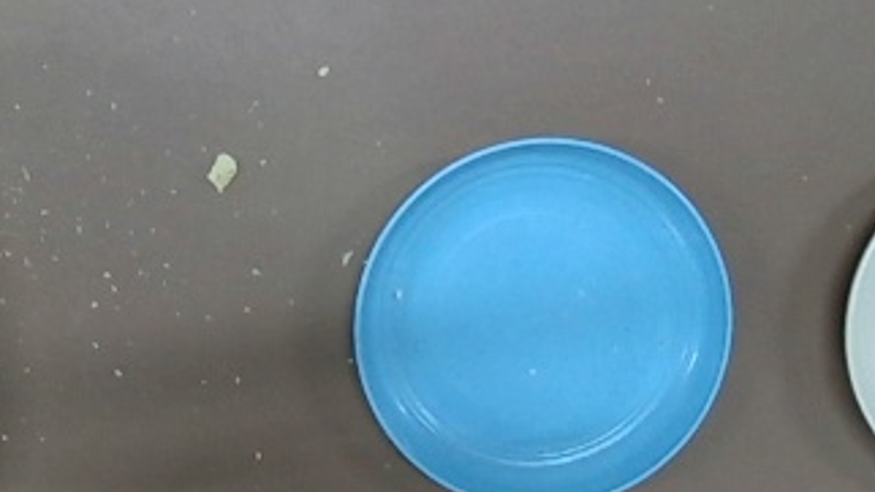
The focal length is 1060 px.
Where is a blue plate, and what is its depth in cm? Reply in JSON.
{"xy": [544, 286], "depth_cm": 56.3}
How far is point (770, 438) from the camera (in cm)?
57.6
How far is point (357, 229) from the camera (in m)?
0.565
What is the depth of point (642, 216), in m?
0.555
